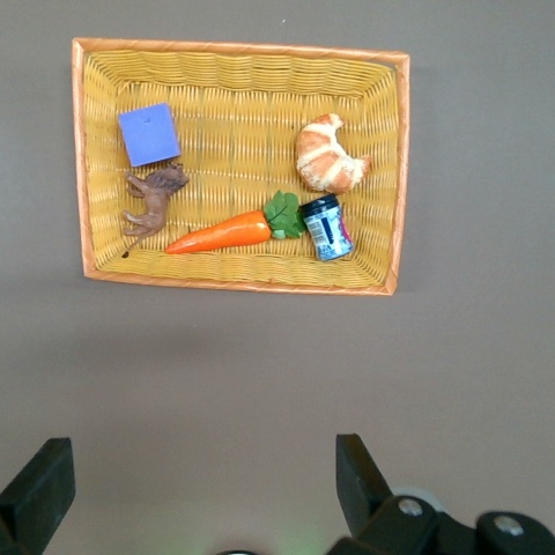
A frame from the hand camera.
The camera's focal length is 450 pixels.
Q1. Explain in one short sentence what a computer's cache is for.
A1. A cache keeps frequently used data close at hand so it can be accessed faster.

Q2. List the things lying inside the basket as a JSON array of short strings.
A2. ["blue block", "brown toy animal", "carrot", "croissant", "small container with a dark lid"]

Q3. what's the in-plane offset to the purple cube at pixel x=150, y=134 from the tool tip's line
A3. Left 87 millimeters and up 188 millimeters

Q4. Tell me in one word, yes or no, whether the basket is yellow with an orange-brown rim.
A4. Yes

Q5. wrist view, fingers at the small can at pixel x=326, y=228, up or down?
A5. Up

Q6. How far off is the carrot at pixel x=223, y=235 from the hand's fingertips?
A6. 436 millimeters

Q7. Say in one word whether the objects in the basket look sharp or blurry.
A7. Sharp

